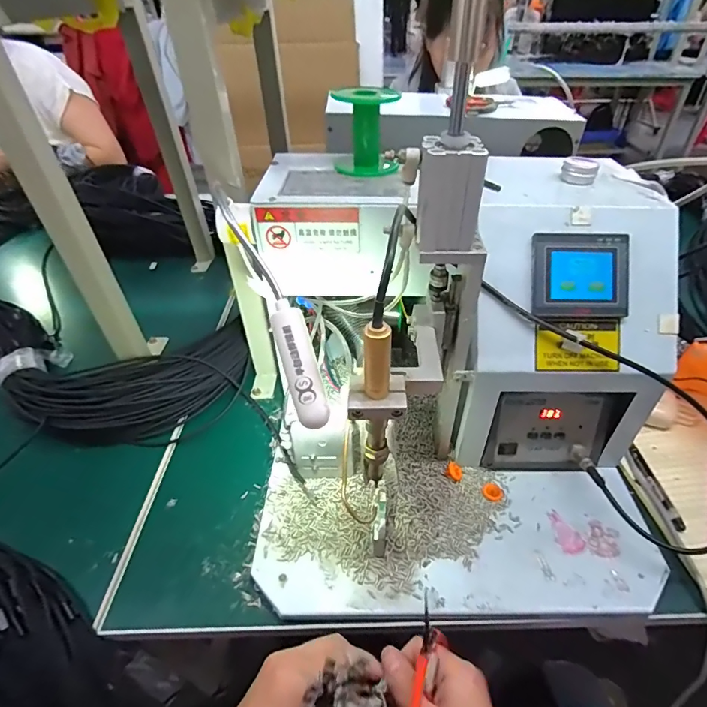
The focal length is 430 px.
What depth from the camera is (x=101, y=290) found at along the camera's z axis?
21.82 inches

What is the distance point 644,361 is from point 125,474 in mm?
568

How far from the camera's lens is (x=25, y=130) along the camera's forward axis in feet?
1.39

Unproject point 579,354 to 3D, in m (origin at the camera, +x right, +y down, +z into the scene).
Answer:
(0.210, 0.001, 0.386)

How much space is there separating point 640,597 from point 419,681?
0.776 ft

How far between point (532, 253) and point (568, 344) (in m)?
0.09

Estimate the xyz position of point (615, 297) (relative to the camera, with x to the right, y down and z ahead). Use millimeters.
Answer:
(240, -51, 378)

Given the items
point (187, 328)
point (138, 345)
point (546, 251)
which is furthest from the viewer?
point (187, 328)

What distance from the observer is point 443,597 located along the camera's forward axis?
1.271 ft

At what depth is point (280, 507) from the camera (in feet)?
1.51

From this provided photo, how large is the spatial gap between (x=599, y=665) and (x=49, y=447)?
3.877 ft

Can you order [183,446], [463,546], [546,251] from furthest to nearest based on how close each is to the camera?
1. [183,446]
2. [463,546]
3. [546,251]

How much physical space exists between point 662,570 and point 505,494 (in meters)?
0.15

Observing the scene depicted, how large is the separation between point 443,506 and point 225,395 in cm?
31.8

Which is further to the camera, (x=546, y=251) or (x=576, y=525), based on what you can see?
(x=576, y=525)

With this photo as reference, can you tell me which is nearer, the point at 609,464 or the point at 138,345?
the point at 609,464

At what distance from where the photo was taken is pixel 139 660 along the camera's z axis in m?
0.98

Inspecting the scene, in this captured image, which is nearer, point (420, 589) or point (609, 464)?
point (420, 589)

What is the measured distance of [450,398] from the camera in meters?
0.44

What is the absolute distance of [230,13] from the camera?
1.586 ft

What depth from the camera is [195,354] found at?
0.62 meters

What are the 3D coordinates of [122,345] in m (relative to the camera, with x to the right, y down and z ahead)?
(-0.309, -0.011, 0.599)

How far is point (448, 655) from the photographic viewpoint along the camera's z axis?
12.14 inches
